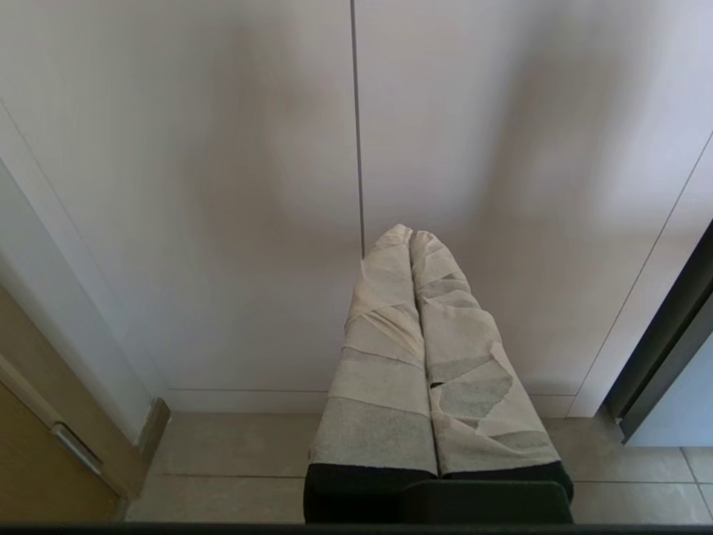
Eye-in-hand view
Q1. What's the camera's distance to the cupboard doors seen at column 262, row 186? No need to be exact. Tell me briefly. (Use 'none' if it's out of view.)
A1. I'd say 68cm.

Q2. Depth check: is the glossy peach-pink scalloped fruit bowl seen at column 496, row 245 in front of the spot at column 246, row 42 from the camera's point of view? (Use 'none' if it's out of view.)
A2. none

